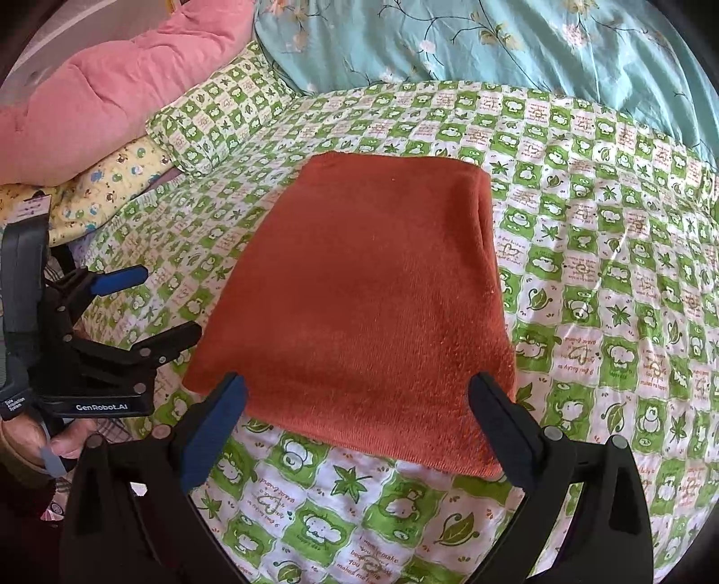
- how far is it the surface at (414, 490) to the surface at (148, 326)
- 339 mm
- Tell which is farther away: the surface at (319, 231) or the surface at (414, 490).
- the surface at (319, 231)
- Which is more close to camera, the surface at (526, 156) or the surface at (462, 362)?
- the surface at (462, 362)
